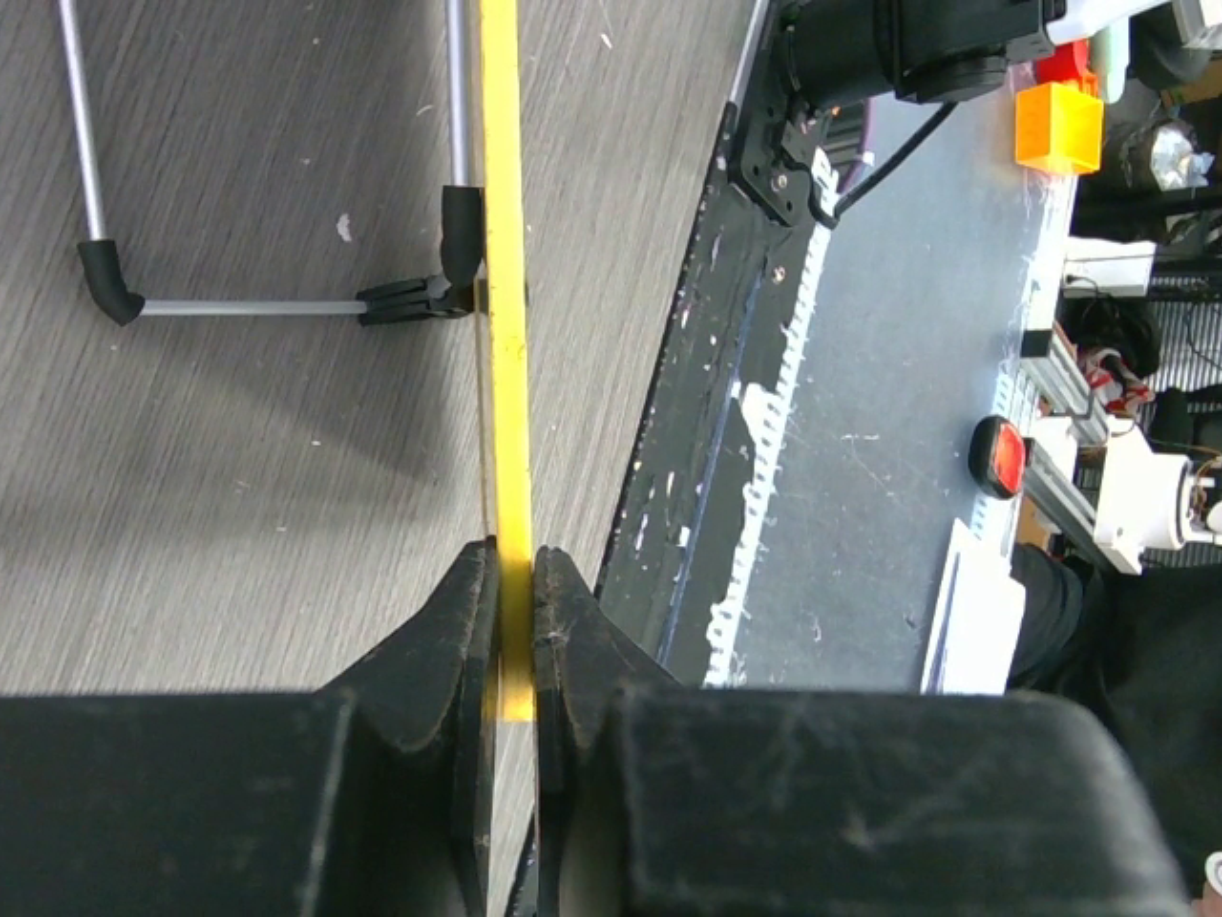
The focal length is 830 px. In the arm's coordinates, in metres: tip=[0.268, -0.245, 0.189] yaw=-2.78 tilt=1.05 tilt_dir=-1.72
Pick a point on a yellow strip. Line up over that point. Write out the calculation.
Yellow strip: at (505, 457)
Where the gripper would land: (184, 509)
Error right in the picture ≈ -0.011 m (measured in the arm's xy plane; from this camera angle, the point appears right of the landing spot)
Error up in the picture ≈ 0.019 m
Picture right, in the arm's axes = (cos(yaw), sin(yaw)) = (cos(-2.78), sin(-2.78)) = (-0.935, -0.354)
Picture up, in the arm's axes = (-sin(yaw), cos(yaw)) = (0.354, -0.935)
Move = error right × picture right + error up × picture up = -0.011 × (-0.935, -0.354) + 0.019 × (0.354, -0.935) = (0.017, -0.014) m
Target = tip + move = (0.268, -0.245) + (0.017, -0.014) = (0.285, -0.259) m
Distance to move = √(0.017² + (-0.014)²) = 0.022 m
Already lined up (within 0.02 m)? 0.022 ≥ 0.02, so no
